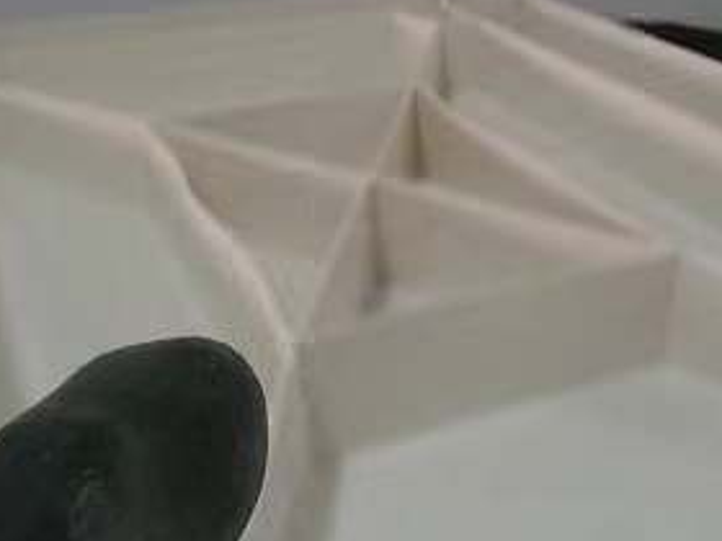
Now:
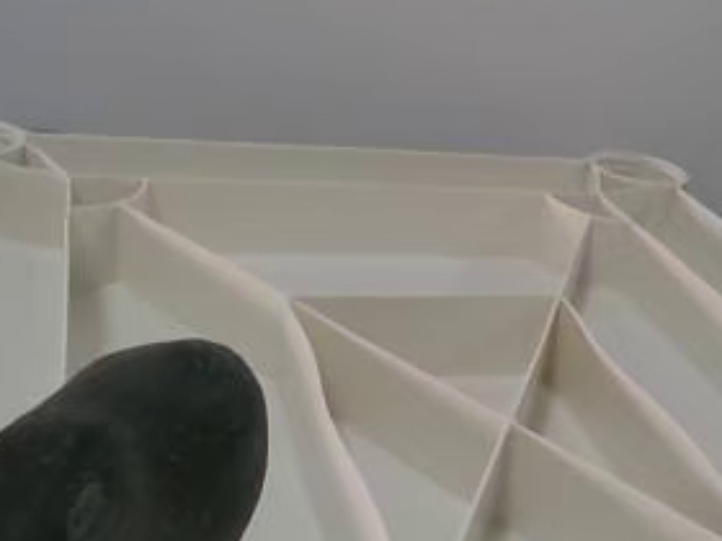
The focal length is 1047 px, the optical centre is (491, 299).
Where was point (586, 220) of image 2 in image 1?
[436, 25]
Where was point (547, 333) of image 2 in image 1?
[404, 111]
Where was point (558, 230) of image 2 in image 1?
[409, 37]
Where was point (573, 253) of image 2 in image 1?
[425, 51]
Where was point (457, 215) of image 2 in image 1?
[309, 43]
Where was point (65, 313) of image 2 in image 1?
out of view
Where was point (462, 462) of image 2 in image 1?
[333, 219]
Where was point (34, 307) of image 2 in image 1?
out of view
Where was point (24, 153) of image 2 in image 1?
out of view
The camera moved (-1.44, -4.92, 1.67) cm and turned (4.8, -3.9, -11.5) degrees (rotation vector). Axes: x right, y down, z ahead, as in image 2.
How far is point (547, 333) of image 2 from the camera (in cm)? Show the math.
In image 1: (404, 111)
Lens distortion: small
Corrected for the turn = (404, 111) rotated by (-4.8, 3.9, 11.5) degrees = (506, 194)
Shift in y = 194 - 333 = -139 px
Pixels from centre = 194 - 299 = -105 px
Depth = (focal length * move down - pixels from centre * move ahead) / shift = (1047 * (-4.92) - (-105) * 1.67) / (-139) = (-5151.24 - (-175.35)) / (-139) = -4975.89 / (-139) = 35.8 cm
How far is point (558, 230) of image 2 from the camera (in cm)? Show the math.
In image 1: (409, 37)
Lens distortion: small
Corrected for the turn = (409, 37) rotated by (-4.8, 3.9, 11.5) degrees = (525, 125)
Shift in y = 125 - 230 = -105 px
Pixels from centre = 125 - 299 = -174 px
Depth = (focal length * move down - pixels from centre * move ahead) / shift = (1047 * (-4.92) - (-174) * 1.67) / (-105) = (-5151.24 - (-290.58)) / (-105) = -4860.66 / (-105) = 46.3 cm
